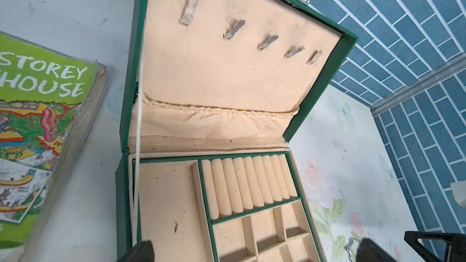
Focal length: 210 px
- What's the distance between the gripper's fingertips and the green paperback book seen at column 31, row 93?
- The green paperback book seen at column 31, row 93 is 24.4 centimetres away.
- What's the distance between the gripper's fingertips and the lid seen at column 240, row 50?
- The lid seen at column 240, row 50 is 16.4 centimetres away.
